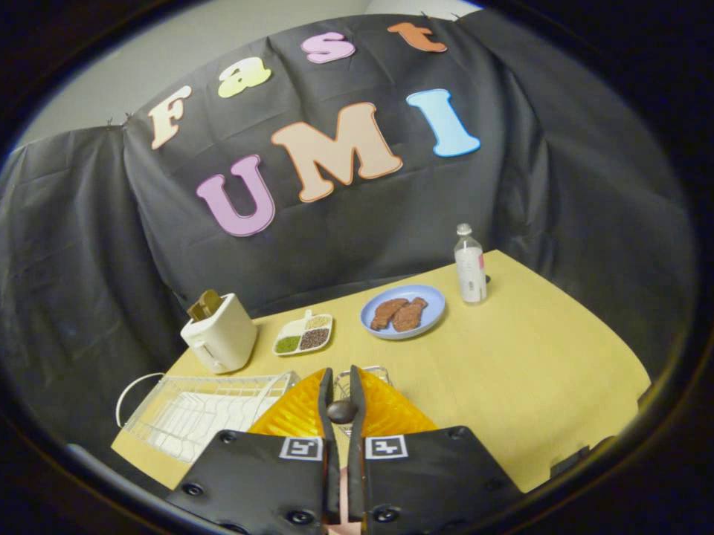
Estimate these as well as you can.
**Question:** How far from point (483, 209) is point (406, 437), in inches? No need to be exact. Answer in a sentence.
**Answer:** A straight line from point (406, 437) to point (483, 209) would be 31 in long.

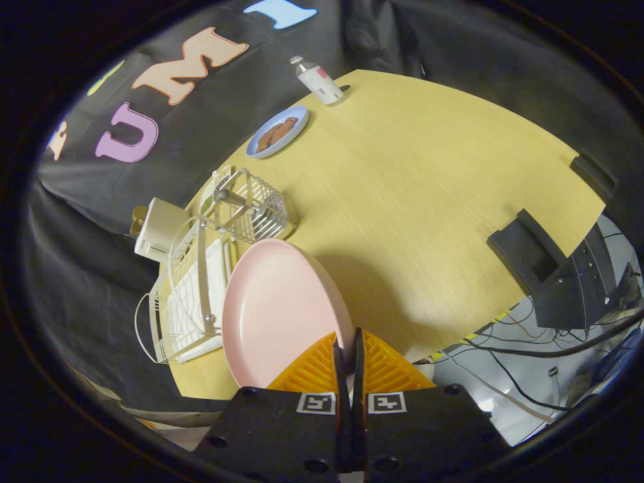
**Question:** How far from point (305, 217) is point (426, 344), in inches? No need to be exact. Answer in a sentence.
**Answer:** A straight line from point (426, 344) to point (305, 217) would be 11 in long.

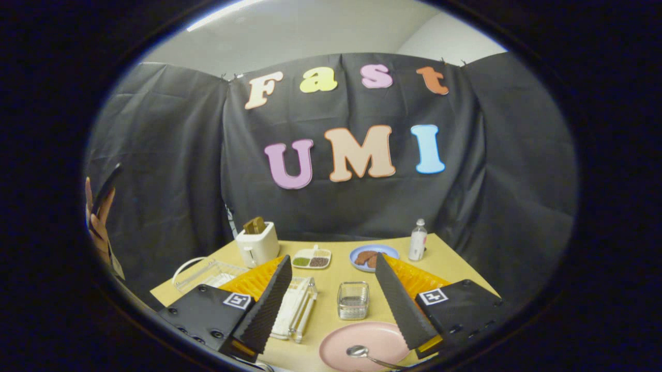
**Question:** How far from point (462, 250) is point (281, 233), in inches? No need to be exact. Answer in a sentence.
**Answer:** A straight line from point (281, 233) to point (462, 250) would be 46 in long.

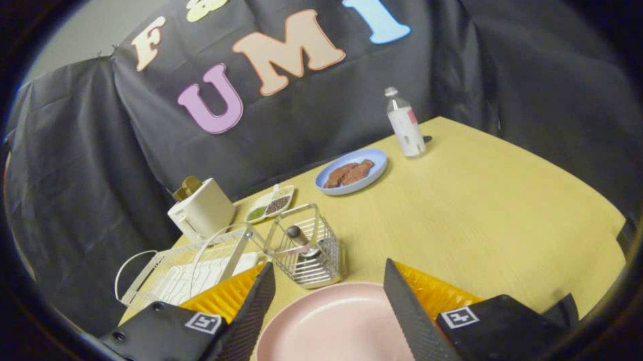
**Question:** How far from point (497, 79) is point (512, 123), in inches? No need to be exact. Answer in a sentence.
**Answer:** A straight line from point (512, 123) to point (497, 79) would be 8 in long.

